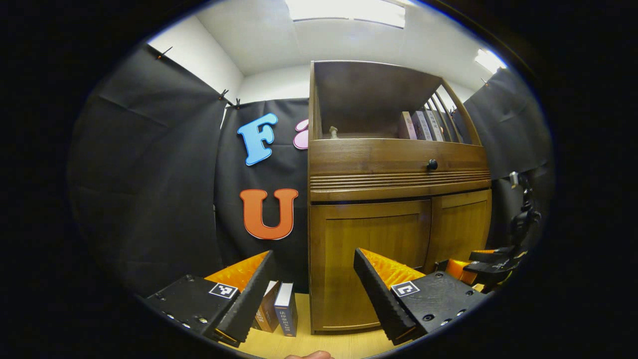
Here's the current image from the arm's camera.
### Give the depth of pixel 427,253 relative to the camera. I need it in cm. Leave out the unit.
27.1

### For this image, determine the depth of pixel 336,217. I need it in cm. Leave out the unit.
29.2

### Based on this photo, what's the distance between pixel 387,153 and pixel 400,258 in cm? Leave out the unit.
26.0

